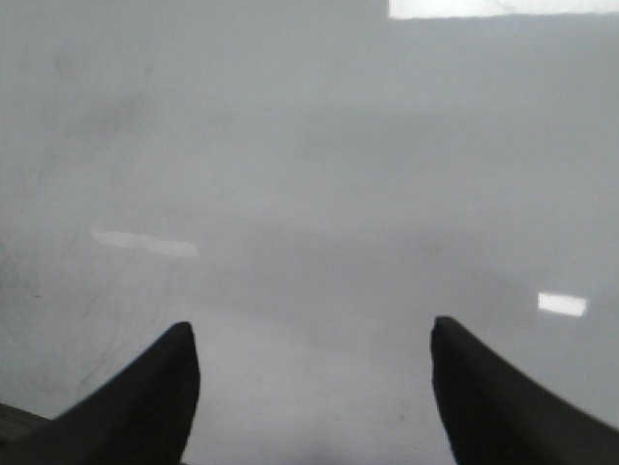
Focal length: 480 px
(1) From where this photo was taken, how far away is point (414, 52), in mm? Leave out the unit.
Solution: 232
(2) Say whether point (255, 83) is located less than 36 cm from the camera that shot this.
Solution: Yes.
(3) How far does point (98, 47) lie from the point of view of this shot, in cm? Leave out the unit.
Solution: 27.8
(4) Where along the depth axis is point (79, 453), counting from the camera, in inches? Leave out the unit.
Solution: 2.6
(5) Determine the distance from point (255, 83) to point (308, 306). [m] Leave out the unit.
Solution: 0.121
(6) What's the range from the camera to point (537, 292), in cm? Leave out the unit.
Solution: 22.0
